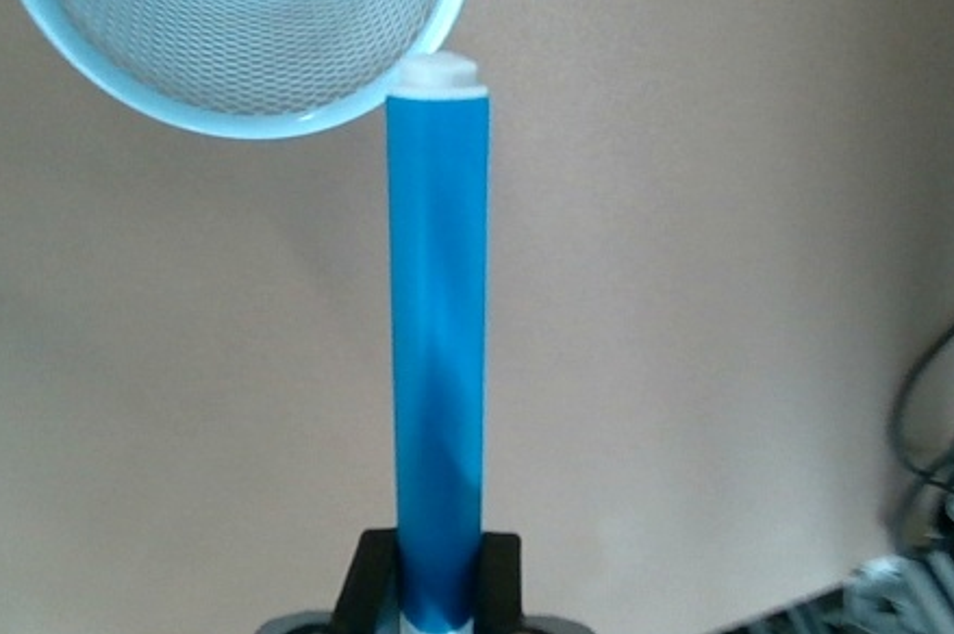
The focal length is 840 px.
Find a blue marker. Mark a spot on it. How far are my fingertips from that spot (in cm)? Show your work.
Where the fingertips would meet: pixel (445, 585), depth ≈ 16.4 cm
Blue marker: pixel (440, 103), depth ≈ 10.9 cm
Forward = object depth − fingertip depth = 10.9 − 16.4 = -5.5 cm
Right of the fingertips ≈ 0.3 cm
Down from the fingertips ≈ -8.3 cm
Total distance = √(forward² + right² + down²) = √((-5.5)² + 0.3² + (-8.3)²) = 10.0 cm
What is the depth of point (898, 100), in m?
0.37
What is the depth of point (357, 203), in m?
0.33
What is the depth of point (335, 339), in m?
0.39
